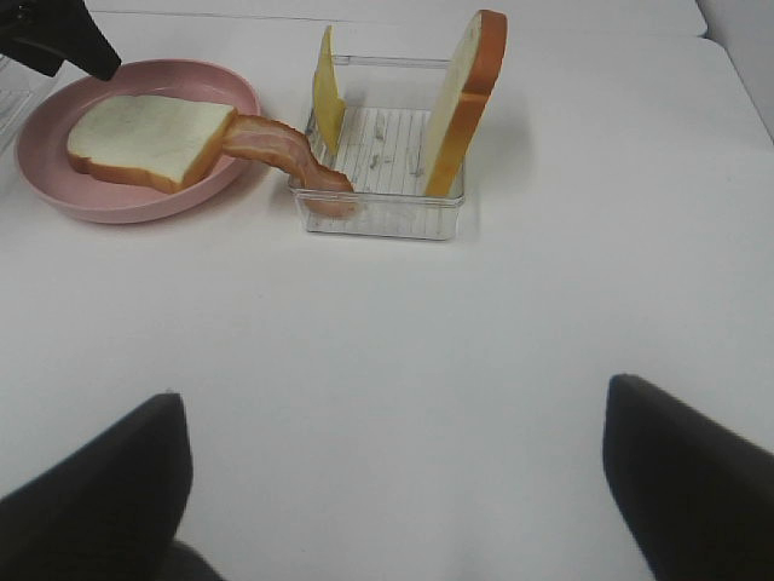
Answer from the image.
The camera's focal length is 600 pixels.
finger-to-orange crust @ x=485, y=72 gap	33.3 cm.
